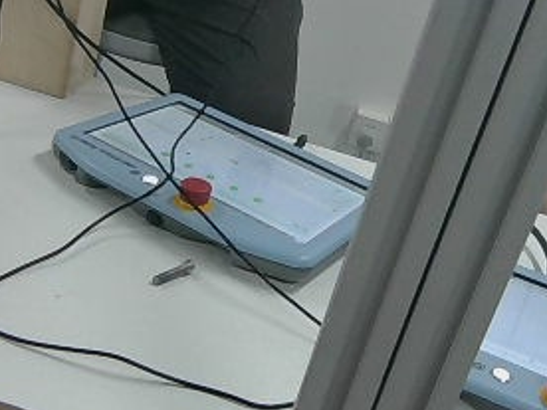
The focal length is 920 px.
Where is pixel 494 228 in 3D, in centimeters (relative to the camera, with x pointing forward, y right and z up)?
(34.9, 8.4, -0.9)

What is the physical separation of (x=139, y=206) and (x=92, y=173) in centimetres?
5.4

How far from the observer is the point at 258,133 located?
102.4 cm

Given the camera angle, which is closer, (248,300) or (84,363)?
(84,363)

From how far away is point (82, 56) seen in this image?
1.068 meters

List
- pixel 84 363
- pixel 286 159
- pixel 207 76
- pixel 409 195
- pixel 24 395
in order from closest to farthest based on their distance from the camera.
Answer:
pixel 409 195, pixel 24 395, pixel 84 363, pixel 286 159, pixel 207 76

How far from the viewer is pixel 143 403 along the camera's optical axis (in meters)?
0.643

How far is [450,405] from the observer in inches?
14.88

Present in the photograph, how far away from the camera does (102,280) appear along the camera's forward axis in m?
0.759

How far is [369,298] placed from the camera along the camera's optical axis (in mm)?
367

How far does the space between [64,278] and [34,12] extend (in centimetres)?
39.3

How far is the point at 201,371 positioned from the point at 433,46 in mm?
420

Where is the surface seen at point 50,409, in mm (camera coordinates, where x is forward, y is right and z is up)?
(614, -147, -135)

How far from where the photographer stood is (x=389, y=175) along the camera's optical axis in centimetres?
34.6

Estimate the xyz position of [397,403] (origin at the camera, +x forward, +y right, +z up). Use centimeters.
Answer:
(38.0, 5.1, -8.2)

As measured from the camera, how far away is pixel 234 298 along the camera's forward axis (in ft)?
2.574

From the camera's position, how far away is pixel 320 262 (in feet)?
2.708

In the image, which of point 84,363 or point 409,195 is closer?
point 409,195

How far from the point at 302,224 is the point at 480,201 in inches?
20.62

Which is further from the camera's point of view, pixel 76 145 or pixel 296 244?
pixel 76 145

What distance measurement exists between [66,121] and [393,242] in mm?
712

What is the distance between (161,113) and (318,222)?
24.4 cm

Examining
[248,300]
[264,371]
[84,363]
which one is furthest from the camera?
[248,300]
